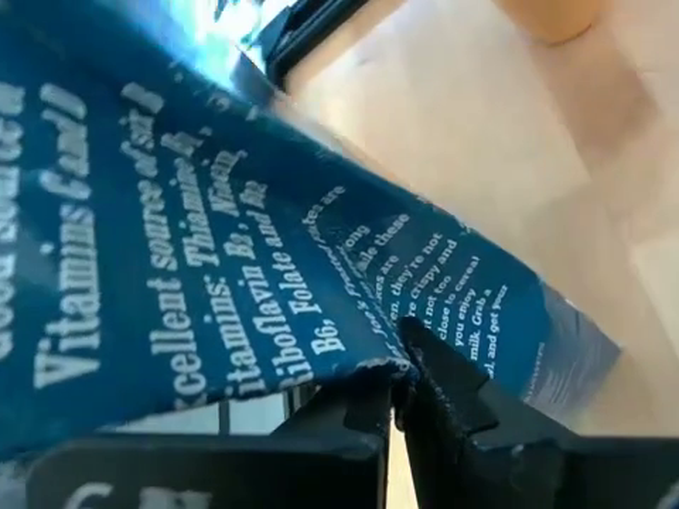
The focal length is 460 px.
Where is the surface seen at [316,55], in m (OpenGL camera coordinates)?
(-0.023, 0.199, -0.459)

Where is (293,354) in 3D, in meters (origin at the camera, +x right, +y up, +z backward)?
(-0.007, -0.016, -0.072)

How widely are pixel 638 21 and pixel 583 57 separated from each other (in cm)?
3.2

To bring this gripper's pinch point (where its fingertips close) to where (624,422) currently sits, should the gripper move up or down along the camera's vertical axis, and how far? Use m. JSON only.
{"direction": "down", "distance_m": 0.063}

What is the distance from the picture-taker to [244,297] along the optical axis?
0.249ft

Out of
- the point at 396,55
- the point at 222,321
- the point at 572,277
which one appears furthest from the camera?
the point at 396,55

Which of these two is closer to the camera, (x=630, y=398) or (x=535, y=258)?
(x=630, y=398)

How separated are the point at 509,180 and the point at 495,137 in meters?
0.034

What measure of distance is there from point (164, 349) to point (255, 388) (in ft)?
0.044

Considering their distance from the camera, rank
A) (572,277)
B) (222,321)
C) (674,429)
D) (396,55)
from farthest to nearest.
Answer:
(396,55) > (572,277) > (674,429) > (222,321)

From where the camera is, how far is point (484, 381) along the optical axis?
2.88 inches

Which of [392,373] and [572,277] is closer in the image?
[392,373]

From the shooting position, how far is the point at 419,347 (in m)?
0.089

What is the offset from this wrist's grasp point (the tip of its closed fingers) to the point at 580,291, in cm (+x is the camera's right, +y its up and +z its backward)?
(12.2, 0.0, -14.0)

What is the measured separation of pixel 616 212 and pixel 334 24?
326 millimetres

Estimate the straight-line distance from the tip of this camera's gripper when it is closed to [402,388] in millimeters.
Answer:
25

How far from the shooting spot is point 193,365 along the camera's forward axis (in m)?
0.063

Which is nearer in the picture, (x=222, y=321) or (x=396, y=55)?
(x=222, y=321)

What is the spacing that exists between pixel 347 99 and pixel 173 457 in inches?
16.06

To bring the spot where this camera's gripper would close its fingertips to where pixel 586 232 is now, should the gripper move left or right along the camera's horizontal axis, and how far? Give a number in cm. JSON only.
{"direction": "right", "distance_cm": 12.8}

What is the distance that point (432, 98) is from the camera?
1.148 ft

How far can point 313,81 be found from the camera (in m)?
0.452

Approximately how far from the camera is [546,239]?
0.881 ft

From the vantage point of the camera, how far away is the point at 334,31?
1.476 feet

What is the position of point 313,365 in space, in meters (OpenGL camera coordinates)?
(-0.004, -0.017, -0.071)

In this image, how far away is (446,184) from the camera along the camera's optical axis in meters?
0.323

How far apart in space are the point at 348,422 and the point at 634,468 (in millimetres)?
34
